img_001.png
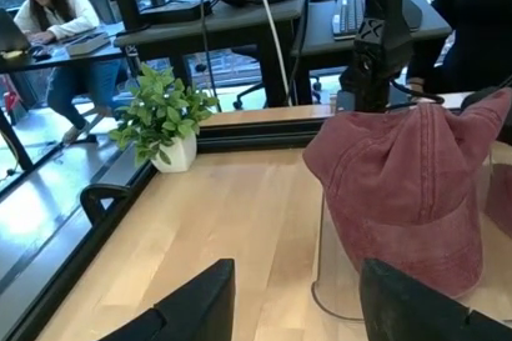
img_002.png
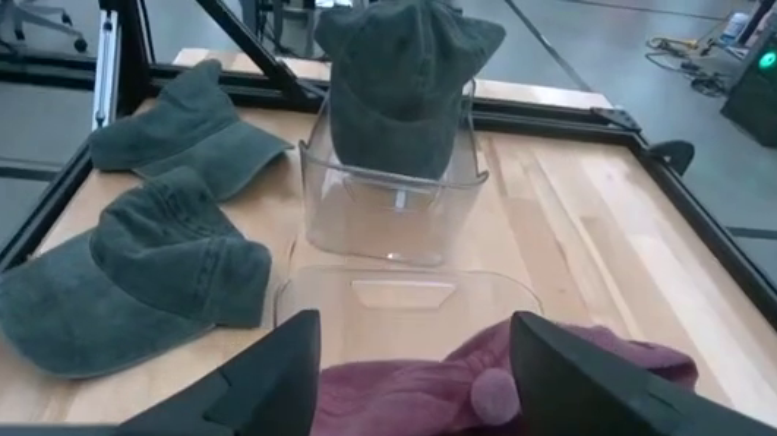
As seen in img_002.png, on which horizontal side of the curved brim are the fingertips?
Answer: right
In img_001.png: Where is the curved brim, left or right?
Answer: right
